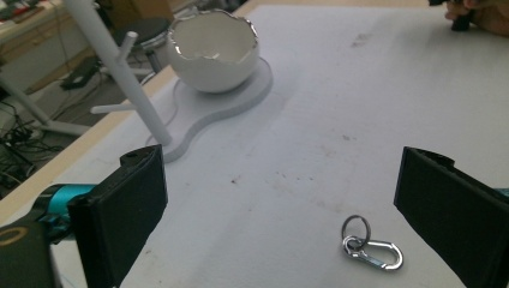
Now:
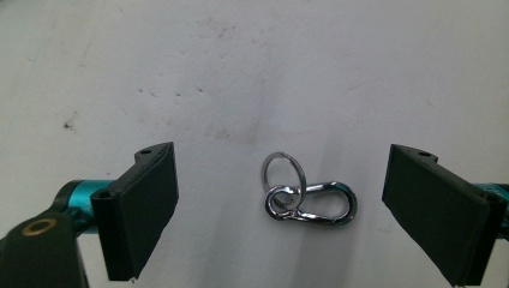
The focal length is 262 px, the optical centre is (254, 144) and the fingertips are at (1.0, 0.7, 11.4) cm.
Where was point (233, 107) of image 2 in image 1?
[329, 191]
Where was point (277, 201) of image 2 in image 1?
[350, 246]
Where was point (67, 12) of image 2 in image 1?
[247, 130]
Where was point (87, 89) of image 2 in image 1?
[248, 166]
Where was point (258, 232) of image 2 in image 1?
[335, 264]
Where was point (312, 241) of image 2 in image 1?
[372, 279]
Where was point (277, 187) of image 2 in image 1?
[351, 236]
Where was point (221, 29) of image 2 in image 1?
[328, 152]
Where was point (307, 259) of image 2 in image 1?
out of view
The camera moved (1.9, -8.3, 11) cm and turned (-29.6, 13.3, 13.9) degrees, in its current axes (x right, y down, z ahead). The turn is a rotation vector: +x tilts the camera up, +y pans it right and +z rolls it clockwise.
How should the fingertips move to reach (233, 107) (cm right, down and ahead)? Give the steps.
Same point in image 1: (329, 191)
Lens distortion: small
Without the rotation = (329, 191) rotated by (29.6, -13.3, -13.9) degrees = (260, 40)
Disparity in y = 40 - 107 = -67 px
Pixels from centre = 40 - 144 = -104 px
Depth = (focal length · move down - pixels from centre · move ahead) / disparity = (262 · (-8.3) - (-104) · 11) / (-67) = (-2174.6 - (-1144)) / (-67) = -1030.6 / (-67) = 15.4 cm
Right of the camera = (x - centre x) · depth / focal length = (233 - 254) · 15.4 / 262 = -1.2 cm
Down from the camera = (y - centre y) · depth / focal length = (107 - 144) · 15.4 / 262 = -2.2 cm
From the fingertips = (right, down, depth) - fingertips = (-1.2, -2.2, 15.4) - (1.0, 0.7, 11.4) = (-2.2, -2.9, 4.0) cm
Between the fingers? no
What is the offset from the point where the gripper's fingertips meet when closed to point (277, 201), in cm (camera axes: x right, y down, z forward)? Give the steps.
Same point in image 1: (350, 246)
Lens distortion: small
Without the rotation = (350, 246) rotated by (29.6, -13.3, -13.9) degrees = (286, 88)
Disparity in y = 88 - 201 = -113 px
Pixels from centre = 88 - 144 = -56 px
Depth = (focal length · move down - pixels from centre · move ahead) / disparity = (262 · (-8.3) - (-56) · 11) / (-113) = (-2174.6 - (-616)) / (-113) = -1558.6 / (-113) = 13.8 cm
Right of the camera = (x - centre x) · depth / focal length = (277 - 254) · 13.8 / 262 = 1.2 cm
Down from the camera = (y - centre y) · depth / focal length = (201 - 144) · 13.8 / 262 = 3.0 cm
From the fingertips = (right, down, depth) - fingertips = (1.2, 3.0, 13.8) - (1.0, 0.7, 11.4) = (0.2, 2.3, 2.4) cm
Between the fingers? no
